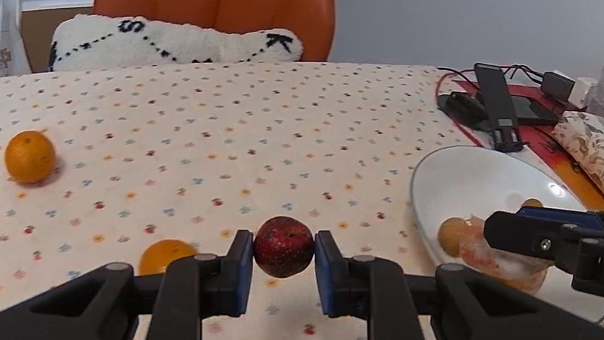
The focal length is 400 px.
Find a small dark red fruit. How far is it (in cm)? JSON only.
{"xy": [283, 241], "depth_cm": 15.0}
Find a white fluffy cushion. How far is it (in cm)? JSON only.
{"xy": [84, 40], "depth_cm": 64.7}
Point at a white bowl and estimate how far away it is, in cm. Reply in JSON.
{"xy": [454, 182], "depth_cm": 33.5}
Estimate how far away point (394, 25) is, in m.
1.41
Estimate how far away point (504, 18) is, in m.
0.98
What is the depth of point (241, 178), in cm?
32.3
